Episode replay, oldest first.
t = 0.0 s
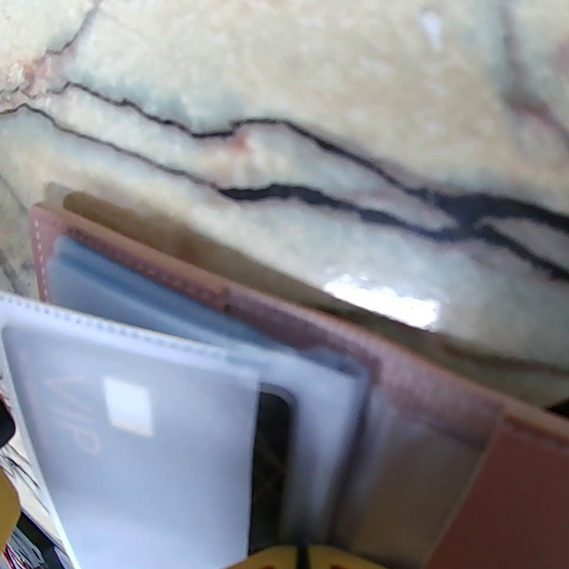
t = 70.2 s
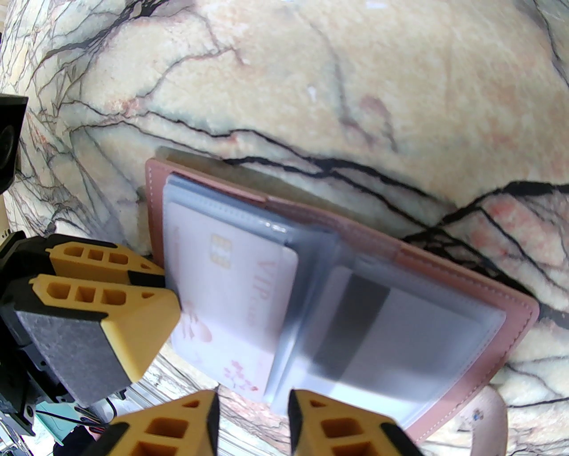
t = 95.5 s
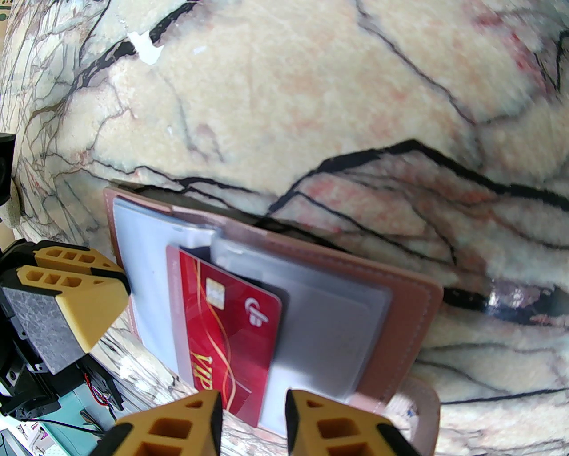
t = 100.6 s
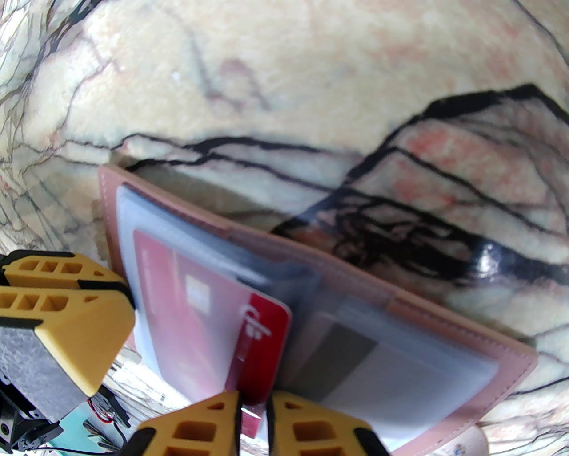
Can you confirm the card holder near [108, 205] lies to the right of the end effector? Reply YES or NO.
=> NO
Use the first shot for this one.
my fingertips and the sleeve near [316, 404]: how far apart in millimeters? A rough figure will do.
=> about 37 mm
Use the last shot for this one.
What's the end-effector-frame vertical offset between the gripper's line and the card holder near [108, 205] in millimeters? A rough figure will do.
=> 46 mm up
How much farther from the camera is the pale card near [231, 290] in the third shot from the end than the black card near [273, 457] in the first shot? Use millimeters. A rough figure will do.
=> 31 mm
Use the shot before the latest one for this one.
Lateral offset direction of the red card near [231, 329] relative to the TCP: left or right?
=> left
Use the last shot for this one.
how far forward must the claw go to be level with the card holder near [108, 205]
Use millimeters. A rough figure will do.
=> about 37 mm
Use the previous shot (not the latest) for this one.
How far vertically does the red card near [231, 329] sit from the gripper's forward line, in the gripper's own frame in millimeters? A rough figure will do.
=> 1 mm up
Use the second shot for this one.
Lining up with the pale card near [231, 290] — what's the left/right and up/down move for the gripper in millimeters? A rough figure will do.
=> 12 mm to the left / 17 mm up
